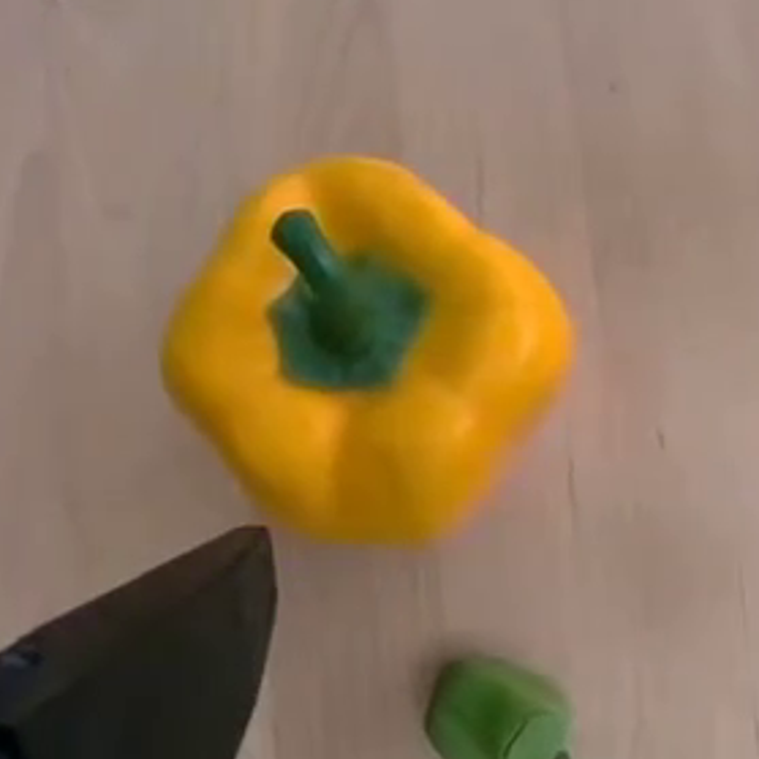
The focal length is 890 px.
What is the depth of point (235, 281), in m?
0.155
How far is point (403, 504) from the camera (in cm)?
15.4
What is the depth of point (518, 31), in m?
0.234
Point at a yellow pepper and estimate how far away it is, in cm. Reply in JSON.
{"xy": [368, 344], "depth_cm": 15.3}
